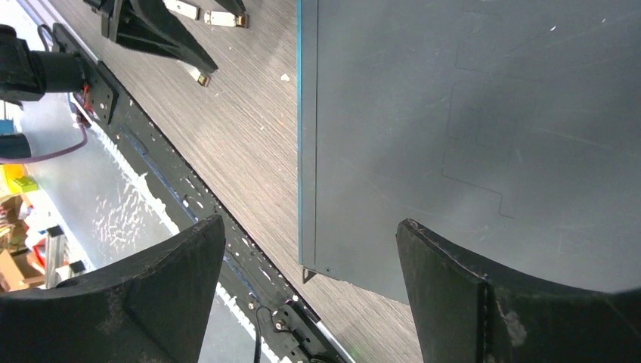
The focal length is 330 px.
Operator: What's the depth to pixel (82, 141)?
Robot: About 600 mm from the camera.
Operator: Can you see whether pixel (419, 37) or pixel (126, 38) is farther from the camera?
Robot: That's pixel (126, 38).
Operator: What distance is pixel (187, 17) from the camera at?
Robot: 383 mm, roughly.
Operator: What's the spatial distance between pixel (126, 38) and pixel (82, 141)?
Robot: Approximately 455 mm.
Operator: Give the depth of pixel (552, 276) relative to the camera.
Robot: Approximately 199 mm.
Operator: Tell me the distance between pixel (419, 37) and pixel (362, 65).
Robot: About 43 mm.
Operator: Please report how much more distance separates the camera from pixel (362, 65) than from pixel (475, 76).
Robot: Pixel (362, 65) sits 38 mm further back.
